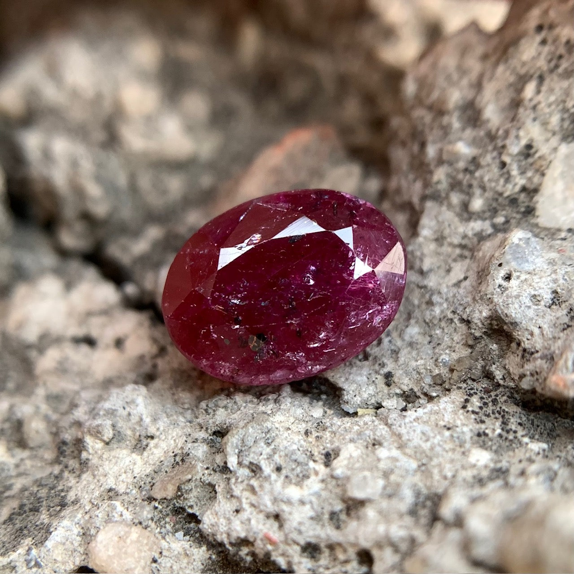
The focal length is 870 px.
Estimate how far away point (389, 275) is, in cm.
3.8
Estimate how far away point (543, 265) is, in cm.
3.7
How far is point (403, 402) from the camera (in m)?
0.038
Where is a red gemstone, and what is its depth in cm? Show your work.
Location: (284, 286)
Edge pixels: (167, 327), (403, 244)
Size in the image = √((403 − 167)² + (327 − 244)²) = 250 px
True size ≈ 1.1 cm
Distance from the camera = focal length × true size ÷ size in the image = 870 × 1.1 ÷ 250 = 3.8 cm
